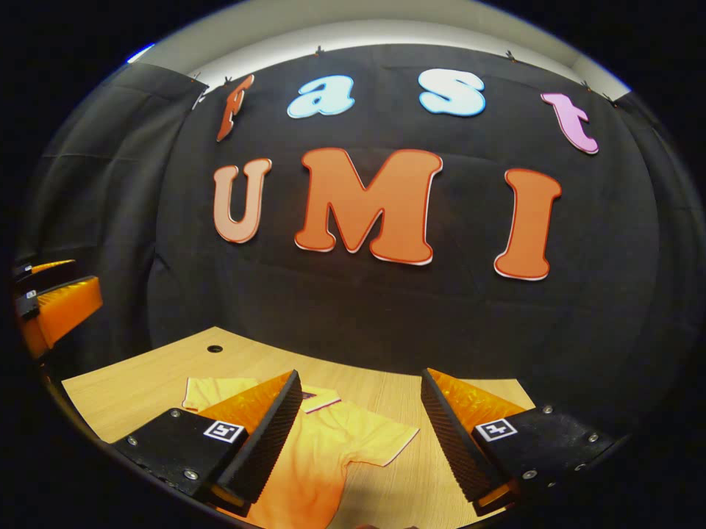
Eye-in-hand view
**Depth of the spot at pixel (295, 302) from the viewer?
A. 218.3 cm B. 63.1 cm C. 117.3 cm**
B.

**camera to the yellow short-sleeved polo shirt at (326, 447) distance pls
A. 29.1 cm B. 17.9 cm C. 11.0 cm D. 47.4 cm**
A.

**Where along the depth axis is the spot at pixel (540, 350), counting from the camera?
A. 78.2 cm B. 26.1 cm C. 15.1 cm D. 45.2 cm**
D.

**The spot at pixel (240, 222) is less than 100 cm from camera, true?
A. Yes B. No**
A.

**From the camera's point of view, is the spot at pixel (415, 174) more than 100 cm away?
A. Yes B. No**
B.

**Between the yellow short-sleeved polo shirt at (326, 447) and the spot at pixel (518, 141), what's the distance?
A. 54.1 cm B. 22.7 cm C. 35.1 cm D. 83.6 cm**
D.

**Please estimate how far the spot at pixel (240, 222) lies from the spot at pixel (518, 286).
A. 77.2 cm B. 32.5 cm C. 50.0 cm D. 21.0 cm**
A.

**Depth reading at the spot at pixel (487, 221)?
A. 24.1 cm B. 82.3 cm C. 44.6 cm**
C.

